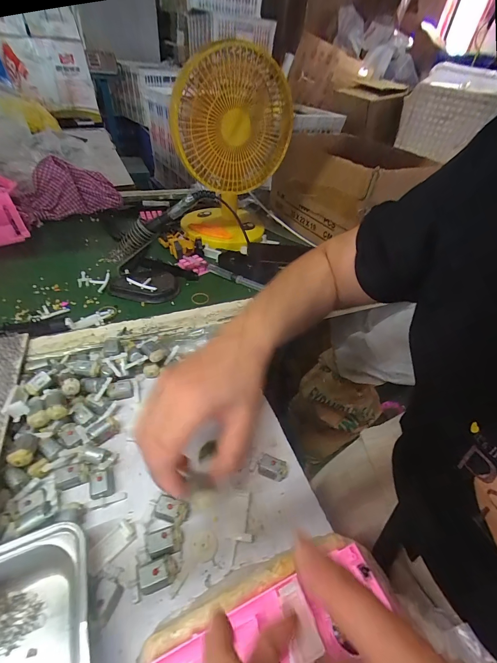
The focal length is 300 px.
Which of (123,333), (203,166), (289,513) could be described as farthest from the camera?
(203,166)

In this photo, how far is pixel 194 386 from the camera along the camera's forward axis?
0.210 m

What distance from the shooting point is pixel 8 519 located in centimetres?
25.7

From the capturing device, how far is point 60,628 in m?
0.217

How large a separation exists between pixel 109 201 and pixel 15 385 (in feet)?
1.816

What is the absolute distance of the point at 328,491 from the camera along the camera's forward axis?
40.9 cm

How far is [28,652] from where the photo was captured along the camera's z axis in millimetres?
208

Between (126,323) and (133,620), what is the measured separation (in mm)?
327

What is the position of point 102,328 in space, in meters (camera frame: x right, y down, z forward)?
(-0.208, -0.004, 0.426)

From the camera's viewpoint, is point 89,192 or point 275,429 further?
point 89,192

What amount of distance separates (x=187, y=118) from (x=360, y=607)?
59.4 cm

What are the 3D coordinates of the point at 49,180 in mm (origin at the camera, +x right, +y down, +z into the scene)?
(-451, -341, 676)

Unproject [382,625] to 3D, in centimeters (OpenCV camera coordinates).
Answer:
(5.5, 12.1, 12.4)

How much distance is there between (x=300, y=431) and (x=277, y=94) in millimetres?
936

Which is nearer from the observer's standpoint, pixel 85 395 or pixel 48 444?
pixel 48 444

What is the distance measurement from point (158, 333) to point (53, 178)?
0.530m

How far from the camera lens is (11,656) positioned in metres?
0.206

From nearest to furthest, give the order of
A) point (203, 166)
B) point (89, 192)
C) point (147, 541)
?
point (147, 541) < point (203, 166) < point (89, 192)

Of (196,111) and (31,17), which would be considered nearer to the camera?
(196,111)

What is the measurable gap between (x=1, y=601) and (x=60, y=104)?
80.26 inches

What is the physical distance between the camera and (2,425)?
0.953 feet

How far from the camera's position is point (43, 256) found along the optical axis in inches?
22.98

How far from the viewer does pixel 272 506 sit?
11.50 inches
